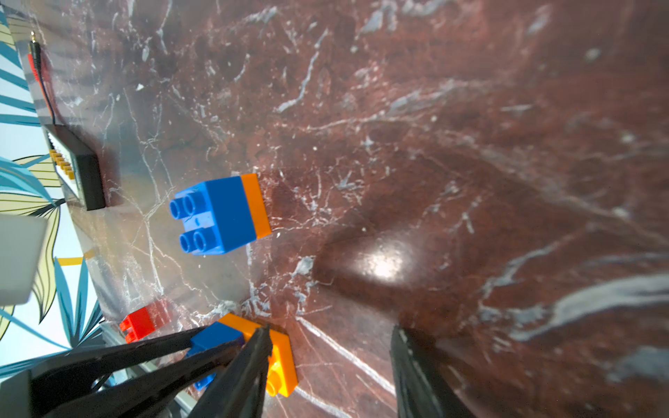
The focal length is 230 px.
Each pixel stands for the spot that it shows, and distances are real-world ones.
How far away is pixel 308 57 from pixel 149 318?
0.355m

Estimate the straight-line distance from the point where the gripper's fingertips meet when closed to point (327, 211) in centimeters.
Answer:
4.9

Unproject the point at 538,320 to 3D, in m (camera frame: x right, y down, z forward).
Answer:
(0.062, 0.032, 0.069)

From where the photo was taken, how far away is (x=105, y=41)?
20.0 centimetres

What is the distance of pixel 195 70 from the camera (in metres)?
0.137

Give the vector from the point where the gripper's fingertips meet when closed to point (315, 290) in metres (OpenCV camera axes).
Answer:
(-0.008, -0.010, 0.025)

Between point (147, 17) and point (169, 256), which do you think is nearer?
point (147, 17)

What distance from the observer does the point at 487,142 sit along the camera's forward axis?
0.067 metres

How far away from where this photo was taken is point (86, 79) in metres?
0.246

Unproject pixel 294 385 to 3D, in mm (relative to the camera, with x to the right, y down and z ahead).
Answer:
(-21, 102, 142)

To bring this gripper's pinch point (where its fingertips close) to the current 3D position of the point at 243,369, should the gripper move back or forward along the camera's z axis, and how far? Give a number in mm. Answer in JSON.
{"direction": "back", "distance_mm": 24}

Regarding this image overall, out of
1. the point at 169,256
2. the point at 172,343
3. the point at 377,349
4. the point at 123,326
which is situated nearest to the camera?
the point at 377,349

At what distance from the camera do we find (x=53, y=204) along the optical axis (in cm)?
49.0

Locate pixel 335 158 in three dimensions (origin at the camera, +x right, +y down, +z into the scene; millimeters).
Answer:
(3, -18, 97)

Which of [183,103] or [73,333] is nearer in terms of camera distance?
[183,103]

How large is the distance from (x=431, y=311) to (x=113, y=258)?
0.436m

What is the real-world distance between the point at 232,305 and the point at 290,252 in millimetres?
82

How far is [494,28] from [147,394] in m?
0.174

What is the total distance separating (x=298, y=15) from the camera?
92mm

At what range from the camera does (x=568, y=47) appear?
5.5 centimetres

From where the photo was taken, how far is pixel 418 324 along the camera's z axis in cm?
9.2

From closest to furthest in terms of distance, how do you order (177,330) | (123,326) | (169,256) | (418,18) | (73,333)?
1. (418,18)
2. (169,256)
3. (177,330)
4. (123,326)
5. (73,333)

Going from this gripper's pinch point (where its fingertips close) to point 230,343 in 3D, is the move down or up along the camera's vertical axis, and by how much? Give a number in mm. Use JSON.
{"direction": "down", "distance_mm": 26}

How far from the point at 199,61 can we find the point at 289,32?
0.069 m

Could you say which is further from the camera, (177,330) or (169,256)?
(177,330)

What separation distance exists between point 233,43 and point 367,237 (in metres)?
0.108

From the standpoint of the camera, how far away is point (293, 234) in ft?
0.395
